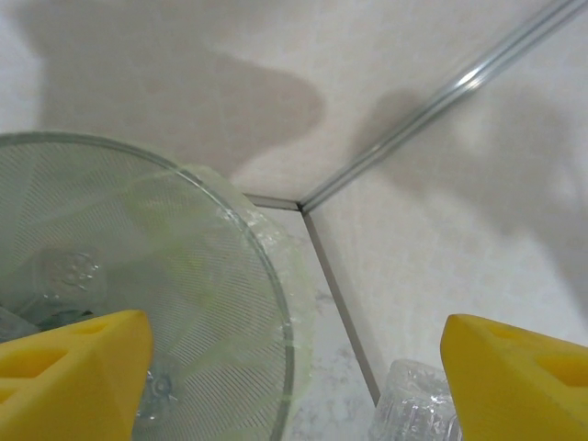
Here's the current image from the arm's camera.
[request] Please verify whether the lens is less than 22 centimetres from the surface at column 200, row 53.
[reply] no
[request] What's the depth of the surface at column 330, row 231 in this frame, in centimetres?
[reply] approximately 91.9 centimetres
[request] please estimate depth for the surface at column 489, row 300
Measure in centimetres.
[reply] approximately 66.0 centimetres
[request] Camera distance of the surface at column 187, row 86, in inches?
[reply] approximately 19.4 inches
